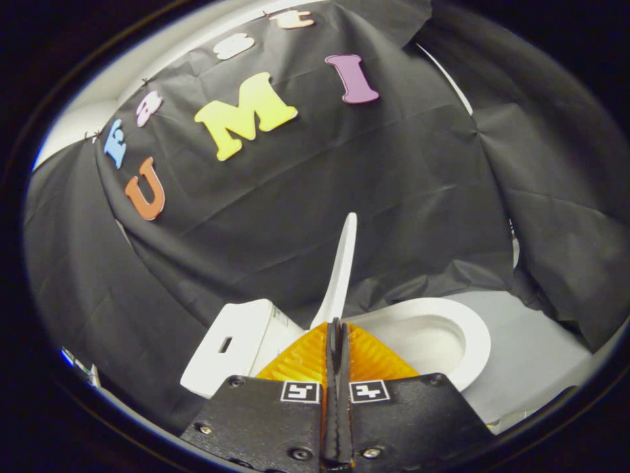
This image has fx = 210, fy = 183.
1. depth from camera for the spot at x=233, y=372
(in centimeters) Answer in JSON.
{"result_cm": 32.4}
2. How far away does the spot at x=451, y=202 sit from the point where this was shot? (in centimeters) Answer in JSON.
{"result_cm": 84.2}
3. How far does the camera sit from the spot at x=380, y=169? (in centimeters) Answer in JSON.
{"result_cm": 86.3}
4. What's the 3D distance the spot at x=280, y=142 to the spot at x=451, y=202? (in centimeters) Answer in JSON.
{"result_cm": 84.0}
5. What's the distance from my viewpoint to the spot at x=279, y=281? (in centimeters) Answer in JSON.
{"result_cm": 114.9}
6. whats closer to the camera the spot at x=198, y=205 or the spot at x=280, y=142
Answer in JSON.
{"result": "spot at x=280, y=142"}
